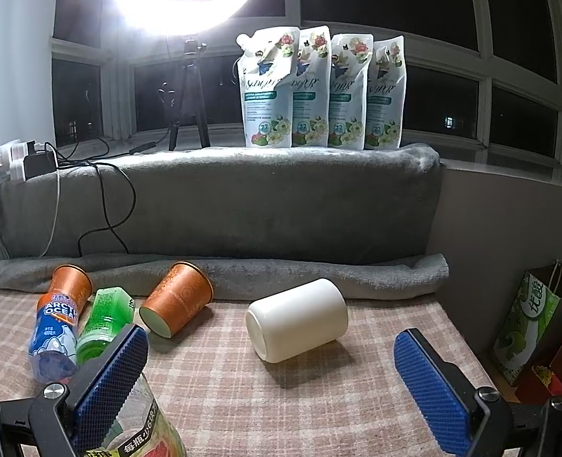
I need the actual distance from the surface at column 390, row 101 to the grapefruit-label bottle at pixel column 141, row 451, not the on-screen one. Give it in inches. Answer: 22.6 in
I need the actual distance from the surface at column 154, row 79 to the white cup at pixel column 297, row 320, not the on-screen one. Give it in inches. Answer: 45.6 in
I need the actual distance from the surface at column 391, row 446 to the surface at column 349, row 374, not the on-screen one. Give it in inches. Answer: 3.8 in
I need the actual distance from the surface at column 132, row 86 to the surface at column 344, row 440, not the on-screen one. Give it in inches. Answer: 51.2 in
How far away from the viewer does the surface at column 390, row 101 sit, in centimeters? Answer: 47.5 cm
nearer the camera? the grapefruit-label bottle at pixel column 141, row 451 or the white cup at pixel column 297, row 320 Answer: the grapefruit-label bottle
